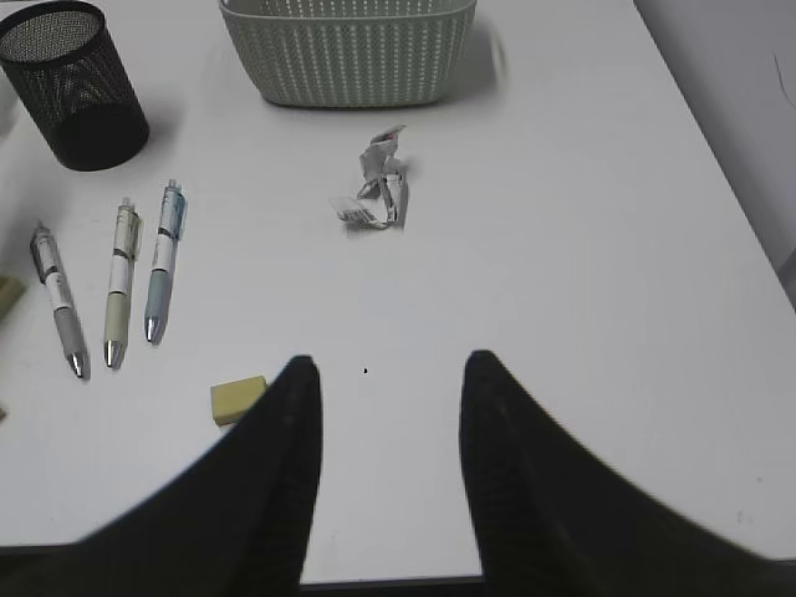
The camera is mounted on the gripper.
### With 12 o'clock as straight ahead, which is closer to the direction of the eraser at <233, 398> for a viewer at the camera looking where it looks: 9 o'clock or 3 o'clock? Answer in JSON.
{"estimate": "9 o'clock"}

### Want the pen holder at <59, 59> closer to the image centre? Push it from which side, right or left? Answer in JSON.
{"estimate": "left"}

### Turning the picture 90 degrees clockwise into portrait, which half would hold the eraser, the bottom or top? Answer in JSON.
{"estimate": "top"}

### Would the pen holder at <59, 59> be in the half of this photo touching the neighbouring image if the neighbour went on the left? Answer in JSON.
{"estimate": "yes"}

